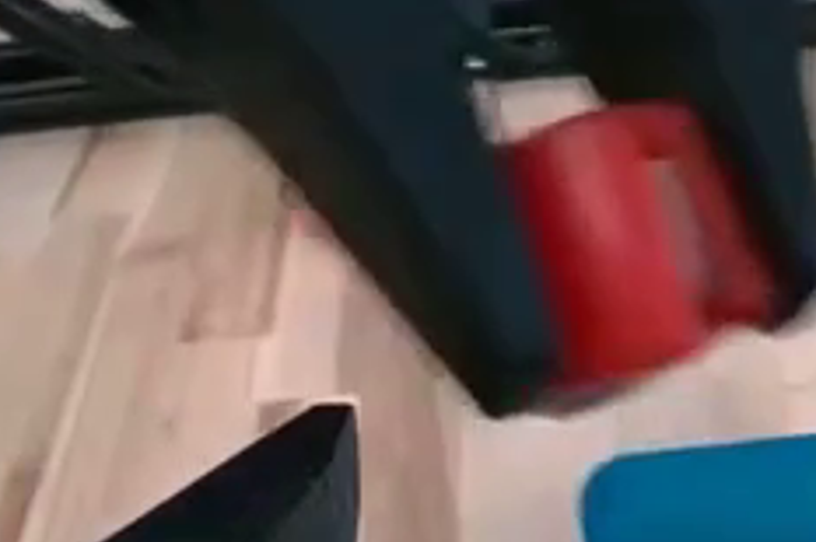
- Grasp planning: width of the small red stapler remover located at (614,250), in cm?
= 1.4
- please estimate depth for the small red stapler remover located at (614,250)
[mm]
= 73
